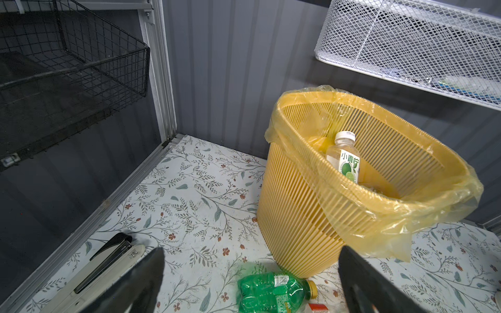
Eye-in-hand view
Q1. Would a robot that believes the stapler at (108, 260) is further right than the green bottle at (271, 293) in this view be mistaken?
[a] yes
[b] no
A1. a

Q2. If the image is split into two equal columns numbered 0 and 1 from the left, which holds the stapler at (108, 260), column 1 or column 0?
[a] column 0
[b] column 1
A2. a

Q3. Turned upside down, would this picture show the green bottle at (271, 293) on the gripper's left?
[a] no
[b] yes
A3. b

